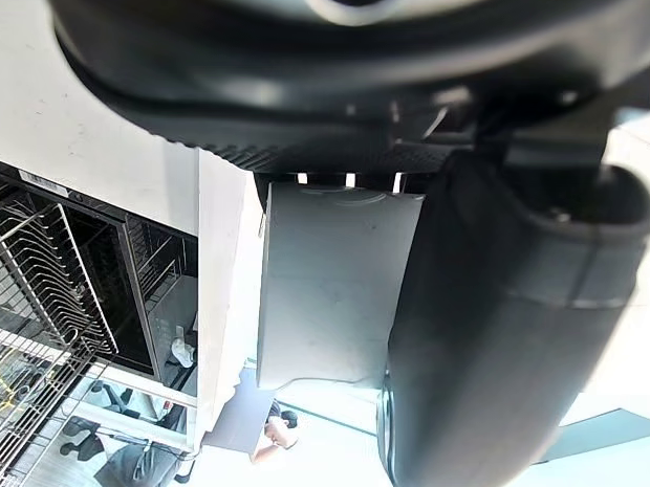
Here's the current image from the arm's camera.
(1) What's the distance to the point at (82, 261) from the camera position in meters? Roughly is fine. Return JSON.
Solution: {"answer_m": 0.50}
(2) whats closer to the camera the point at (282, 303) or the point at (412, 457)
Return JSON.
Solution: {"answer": "point at (412, 457)"}
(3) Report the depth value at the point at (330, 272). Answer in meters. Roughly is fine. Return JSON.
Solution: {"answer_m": 0.09}
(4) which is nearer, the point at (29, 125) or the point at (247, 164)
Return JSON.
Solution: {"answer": "point at (247, 164)"}
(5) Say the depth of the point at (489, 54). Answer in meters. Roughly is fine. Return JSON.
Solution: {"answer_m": 0.04}
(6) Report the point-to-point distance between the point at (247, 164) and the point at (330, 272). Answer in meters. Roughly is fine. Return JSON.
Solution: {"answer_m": 0.04}
